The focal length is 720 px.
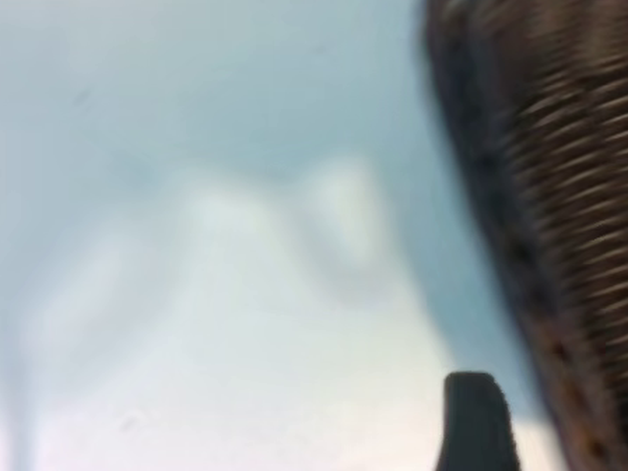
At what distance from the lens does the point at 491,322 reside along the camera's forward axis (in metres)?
0.237

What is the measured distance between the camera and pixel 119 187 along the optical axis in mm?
232

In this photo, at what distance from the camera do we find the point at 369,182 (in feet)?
0.763

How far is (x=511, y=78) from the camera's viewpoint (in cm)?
23.4

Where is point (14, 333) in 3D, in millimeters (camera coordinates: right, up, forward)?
(-94, -30, 236)

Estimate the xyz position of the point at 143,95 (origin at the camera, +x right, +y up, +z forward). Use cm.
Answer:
(-5.4, 4.5, 23.1)

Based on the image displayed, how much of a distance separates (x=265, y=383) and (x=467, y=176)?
0.094 m

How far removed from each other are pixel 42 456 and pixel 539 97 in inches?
7.73

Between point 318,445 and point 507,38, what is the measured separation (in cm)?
14.6

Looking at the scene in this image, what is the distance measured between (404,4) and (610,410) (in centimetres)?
14.9

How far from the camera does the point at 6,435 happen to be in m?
0.238

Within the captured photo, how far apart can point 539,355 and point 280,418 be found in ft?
0.284

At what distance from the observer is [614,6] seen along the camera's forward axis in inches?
9.15

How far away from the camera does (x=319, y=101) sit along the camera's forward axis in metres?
0.231

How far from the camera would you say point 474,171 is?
234 millimetres

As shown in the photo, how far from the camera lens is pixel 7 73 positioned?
230 millimetres

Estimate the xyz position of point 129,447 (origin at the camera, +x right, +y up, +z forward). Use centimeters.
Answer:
(-5.8, -6.7, 23.9)

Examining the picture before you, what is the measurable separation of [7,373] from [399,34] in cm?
16.5
